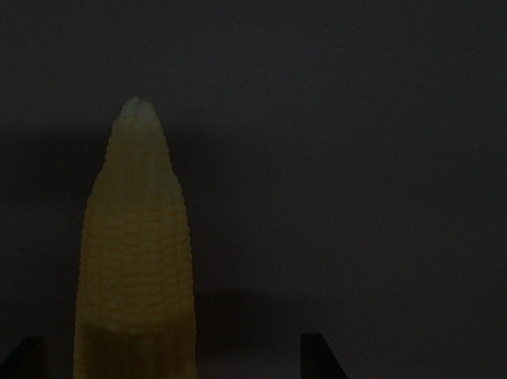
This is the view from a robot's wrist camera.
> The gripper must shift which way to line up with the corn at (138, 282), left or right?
Left.
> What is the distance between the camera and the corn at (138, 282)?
15.2 cm.
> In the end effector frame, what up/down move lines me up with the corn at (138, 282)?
Up by 2.6 cm.
